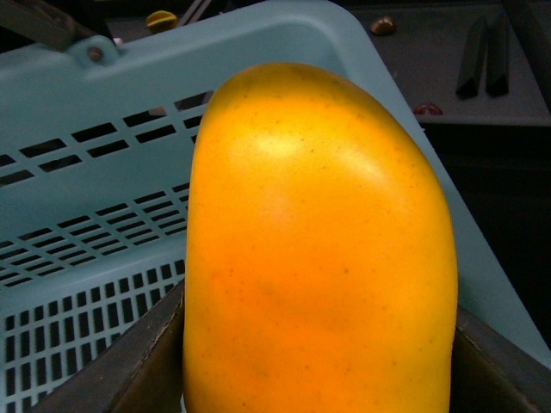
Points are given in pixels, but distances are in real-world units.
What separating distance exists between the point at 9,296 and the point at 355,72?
34.5 centimetres

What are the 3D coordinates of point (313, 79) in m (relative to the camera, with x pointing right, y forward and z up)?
(0.008, 0.074, 0.028)

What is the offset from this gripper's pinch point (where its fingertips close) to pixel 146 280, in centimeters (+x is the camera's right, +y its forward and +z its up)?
(-12.4, 20.7, -4.0)

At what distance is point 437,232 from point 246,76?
5.3cm

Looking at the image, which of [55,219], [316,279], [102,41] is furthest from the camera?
[55,219]

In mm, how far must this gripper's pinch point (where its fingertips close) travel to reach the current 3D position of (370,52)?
126

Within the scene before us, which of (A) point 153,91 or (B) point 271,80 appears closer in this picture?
(B) point 271,80

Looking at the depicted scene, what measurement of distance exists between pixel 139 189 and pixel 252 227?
8.25 inches

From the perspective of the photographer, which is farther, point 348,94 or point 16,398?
point 16,398

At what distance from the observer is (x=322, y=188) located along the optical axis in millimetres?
63

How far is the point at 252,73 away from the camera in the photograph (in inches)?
3.06

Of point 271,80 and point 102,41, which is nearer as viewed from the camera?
point 271,80

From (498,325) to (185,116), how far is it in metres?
0.184

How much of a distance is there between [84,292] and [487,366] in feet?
1.094

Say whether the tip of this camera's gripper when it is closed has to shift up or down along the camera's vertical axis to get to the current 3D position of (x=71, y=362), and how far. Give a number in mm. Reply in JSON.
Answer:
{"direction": "down", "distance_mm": 105}

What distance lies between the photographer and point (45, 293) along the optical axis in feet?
1.016

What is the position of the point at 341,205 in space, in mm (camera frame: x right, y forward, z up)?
(12, 63, 1)

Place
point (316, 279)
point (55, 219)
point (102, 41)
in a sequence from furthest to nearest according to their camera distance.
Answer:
point (55, 219)
point (102, 41)
point (316, 279)

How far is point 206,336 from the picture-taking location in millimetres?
70

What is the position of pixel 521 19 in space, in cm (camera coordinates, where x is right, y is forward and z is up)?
(67.6, 93.8, 52.8)

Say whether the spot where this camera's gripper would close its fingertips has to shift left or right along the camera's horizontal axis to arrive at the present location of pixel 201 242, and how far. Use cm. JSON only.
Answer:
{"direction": "left", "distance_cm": 2.3}

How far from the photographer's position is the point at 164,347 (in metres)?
0.069

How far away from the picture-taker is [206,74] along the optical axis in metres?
0.188

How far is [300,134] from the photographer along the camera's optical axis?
0.065 m

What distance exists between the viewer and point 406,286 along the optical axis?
0.064m

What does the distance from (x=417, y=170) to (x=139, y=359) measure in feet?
0.213

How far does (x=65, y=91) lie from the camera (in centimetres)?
17.3
